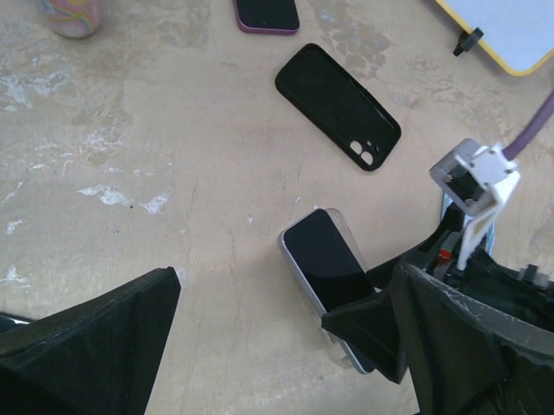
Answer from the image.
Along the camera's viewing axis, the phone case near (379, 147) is 430 mm out.
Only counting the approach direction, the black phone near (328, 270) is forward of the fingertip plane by 100 mm.
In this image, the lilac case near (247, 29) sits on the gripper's left.
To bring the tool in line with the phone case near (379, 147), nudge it right.
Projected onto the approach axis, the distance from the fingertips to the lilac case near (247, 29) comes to 326 mm.
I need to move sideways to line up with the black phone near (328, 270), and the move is 28 mm right.
